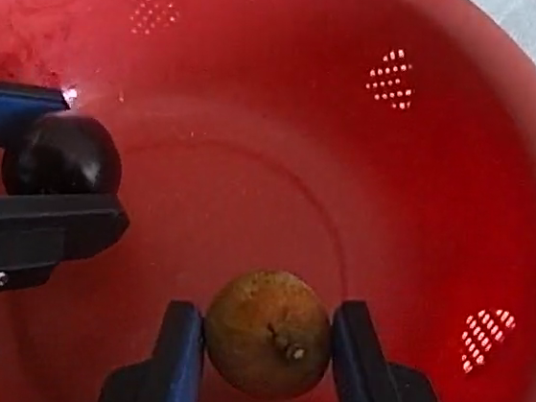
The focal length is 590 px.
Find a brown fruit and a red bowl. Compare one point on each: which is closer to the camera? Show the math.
Brown fruit: at (265, 324), depth: about 11.4 cm
Red bowl: at (308, 107), depth: about 18.5 cm
Depths: 11.4 < 18.5
Closer to the camera: brown fruit
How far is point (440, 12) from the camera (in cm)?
15.3
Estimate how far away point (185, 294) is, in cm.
16.2
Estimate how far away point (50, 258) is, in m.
0.118
